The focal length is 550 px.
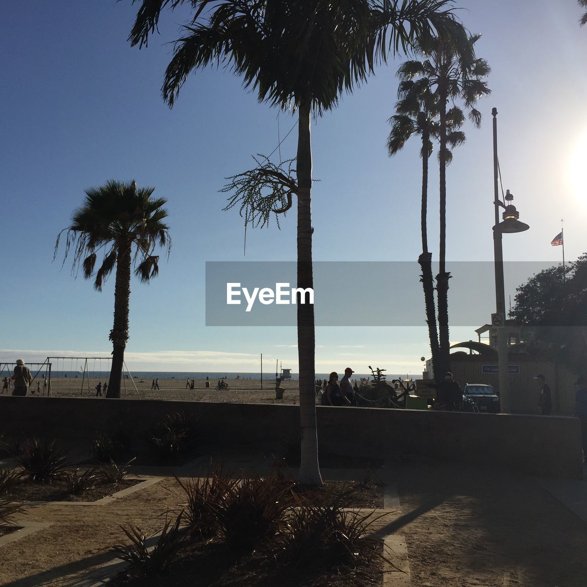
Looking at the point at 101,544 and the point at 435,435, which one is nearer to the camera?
the point at 101,544

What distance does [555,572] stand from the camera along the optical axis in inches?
168

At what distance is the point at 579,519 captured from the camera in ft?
19.7

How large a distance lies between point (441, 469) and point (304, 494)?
134 inches

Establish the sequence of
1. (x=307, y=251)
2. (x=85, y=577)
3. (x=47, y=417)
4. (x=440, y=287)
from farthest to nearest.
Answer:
(x=440, y=287)
(x=47, y=417)
(x=307, y=251)
(x=85, y=577)

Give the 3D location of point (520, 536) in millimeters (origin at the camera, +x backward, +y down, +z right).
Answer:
(-5262, 2328, 2174)

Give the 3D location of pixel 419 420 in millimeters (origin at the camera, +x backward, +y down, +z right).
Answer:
(-9711, 2244, 2235)

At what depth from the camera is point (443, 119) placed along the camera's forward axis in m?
26.2

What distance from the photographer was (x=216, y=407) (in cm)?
1091

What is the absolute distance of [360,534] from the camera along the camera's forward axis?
4.53 metres

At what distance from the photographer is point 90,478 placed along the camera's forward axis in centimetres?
752

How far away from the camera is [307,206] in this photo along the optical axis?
7.57 m

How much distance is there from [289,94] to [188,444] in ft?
20.7

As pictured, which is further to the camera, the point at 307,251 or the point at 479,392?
the point at 479,392

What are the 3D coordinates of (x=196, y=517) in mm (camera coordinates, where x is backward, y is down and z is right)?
(-5008, 2048, -885)

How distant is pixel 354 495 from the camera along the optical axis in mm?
6895

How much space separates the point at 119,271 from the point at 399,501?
55.3 feet

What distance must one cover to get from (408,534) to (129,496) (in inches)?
144

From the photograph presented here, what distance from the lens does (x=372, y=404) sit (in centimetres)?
1898

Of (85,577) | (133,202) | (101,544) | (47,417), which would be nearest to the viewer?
(85,577)

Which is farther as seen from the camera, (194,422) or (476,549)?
(194,422)

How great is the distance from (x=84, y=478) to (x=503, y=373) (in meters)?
10.1

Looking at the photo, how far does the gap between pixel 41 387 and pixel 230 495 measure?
61059mm
